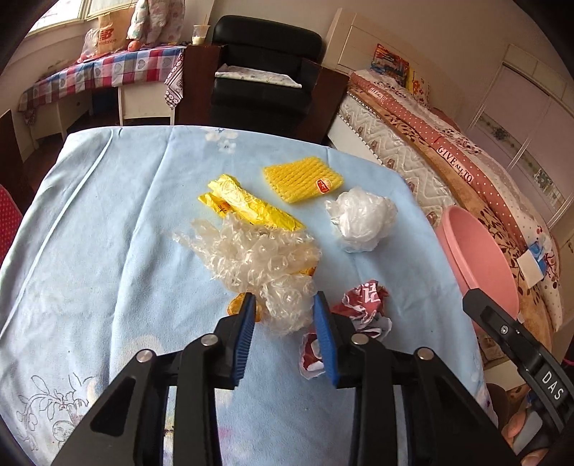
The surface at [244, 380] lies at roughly 12 cm from the camera.
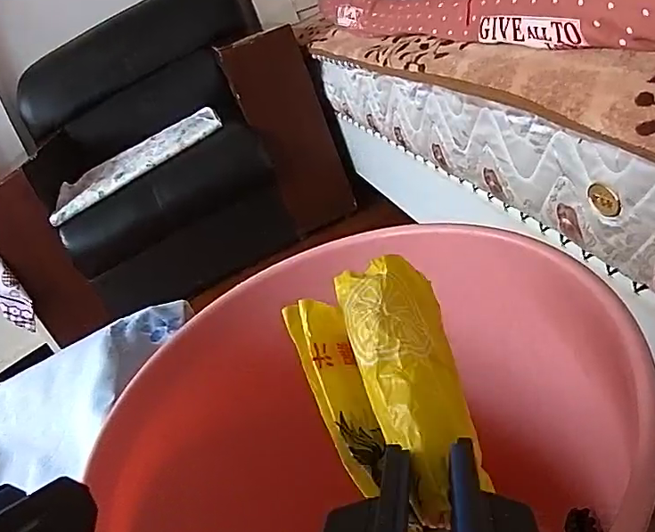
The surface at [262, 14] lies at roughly 174 cm from the camera.
